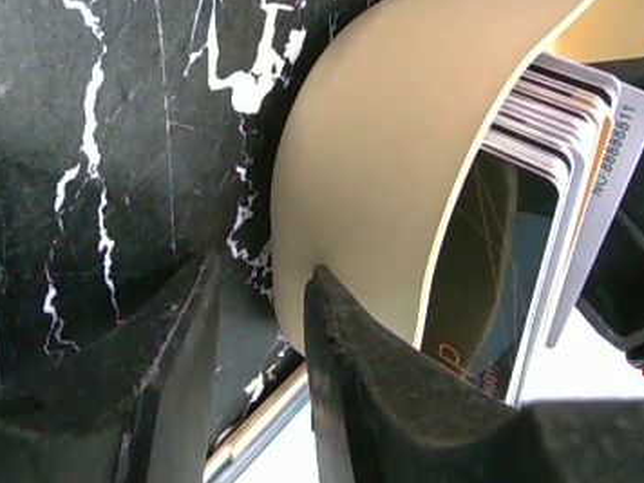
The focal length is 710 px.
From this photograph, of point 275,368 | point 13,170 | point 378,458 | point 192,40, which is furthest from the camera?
point 275,368

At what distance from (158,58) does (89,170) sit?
2.2 cm

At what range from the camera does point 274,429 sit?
0.200 m

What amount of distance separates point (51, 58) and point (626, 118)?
12.0 cm

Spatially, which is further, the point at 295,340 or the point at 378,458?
the point at 295,340

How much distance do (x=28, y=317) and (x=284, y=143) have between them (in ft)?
0.208

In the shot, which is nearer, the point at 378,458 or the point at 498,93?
the point at 378,458

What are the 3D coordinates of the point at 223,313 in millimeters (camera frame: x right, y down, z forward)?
(-23, 17, 165)

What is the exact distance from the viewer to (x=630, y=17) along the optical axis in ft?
0.859

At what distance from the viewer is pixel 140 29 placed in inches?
4.20

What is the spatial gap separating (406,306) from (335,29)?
63 millimetres

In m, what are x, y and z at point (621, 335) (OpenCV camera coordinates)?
(0.073, 0.023, 0.182)

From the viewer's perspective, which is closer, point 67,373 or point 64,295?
point 67,373

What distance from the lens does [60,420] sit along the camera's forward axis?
0.226 feet

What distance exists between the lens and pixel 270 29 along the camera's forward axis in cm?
13.6

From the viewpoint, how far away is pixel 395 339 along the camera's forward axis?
4.10 inches

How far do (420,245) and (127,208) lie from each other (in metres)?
0.054

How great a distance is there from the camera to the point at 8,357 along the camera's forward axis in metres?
0.112

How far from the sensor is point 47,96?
0.319ft

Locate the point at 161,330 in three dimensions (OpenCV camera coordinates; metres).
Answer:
(-0.024, 0.013, 0.104)

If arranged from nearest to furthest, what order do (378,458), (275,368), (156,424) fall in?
(378,458)
(156,424)
(275,368)

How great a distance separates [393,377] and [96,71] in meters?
0.061

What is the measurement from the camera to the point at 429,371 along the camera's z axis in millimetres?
92
